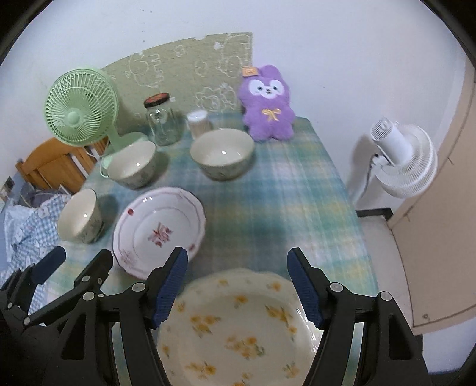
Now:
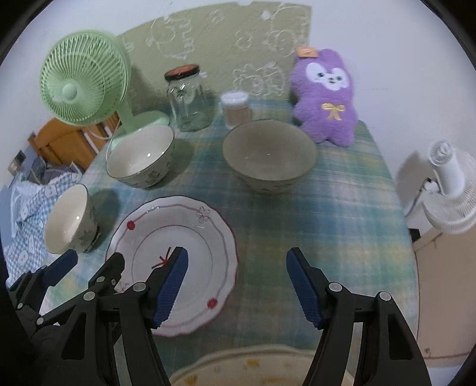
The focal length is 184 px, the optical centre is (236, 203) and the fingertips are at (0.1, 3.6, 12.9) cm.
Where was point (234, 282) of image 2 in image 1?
[205, 232]
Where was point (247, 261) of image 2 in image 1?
[214, 223]
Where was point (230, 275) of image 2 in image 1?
[201, 227]
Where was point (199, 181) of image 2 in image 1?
[176, 178]
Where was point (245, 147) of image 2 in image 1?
[206, 149]
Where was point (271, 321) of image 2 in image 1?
[236, 261]
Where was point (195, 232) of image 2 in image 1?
[176, 209]
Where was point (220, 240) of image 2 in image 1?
[193, 210]
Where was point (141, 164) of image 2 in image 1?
[133, 169]
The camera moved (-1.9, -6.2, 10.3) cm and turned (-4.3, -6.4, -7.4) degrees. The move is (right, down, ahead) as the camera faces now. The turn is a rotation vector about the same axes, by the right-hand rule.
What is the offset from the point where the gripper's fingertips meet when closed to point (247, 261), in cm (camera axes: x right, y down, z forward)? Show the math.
Same point in image 1: (214, 223)
Lens distortion: small
Without the rotation = (214, 223) rotated by (4.3, 6.4, 7.4) degrees = (233, 207)
Parallax in y = 207 - 261 = -54 px
Pixels from centre = 207 - 203 = 4 px
Depth = (focal length × move down - pixels from centre × move ahead) / parallax = (184 × (-6.2) - 4 × 10.3) / (-54) = (-1140.8 - 41.2) / (-54) = -1182 / (-54) = 21.9 cm
Right of the camera ≈ 1.3 cm
Down from the camera ≈ 7.2 cm
Offset = (right, down, depth) - fingertips = (1.3, 7.2, 21.9) - (0.1, 3.6, 12.9) = (1.2, 3.6, 9.0) cm
Would closing now pinch that exact spot? no
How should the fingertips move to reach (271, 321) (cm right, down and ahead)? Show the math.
Same point in image 1: (236, 261)
Lens distortion: too large to triangulate
Depth by eye ≈ 17.1 cm
Right of the camera ≈ 3.9 cm
Down from the camera ≈ 13.2 cm
Offset = (right, down, depth) - fingertips = (3.9, 13.2, 17.1) - (0.1, 3.6, 12.9) = (3.8, 9.6, 4.2) cm
Would closing now pinch that exact spot? no
